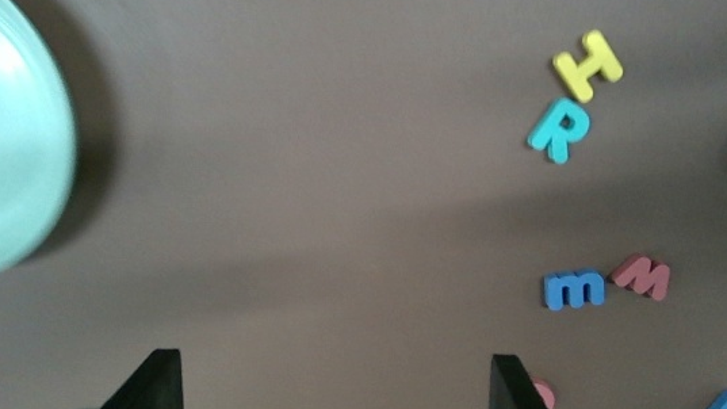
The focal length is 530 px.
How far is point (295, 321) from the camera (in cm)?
35.3
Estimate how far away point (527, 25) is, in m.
0.304
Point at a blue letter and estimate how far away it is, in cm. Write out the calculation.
Position in the image: (565, 123)
Endpoints: (547, 148), (578, 106)
Span in the image = sqrt((578 - 547)^2 + (148 - 106)^2) = 52 px
Real span: about 3.0 cm
Distance = focal length * real span / span in the image = 530 * 3.0 / 52 = 30.6 cm
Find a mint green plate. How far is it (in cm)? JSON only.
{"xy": [3, 119], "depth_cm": 31.3}
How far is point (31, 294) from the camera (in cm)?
34.9
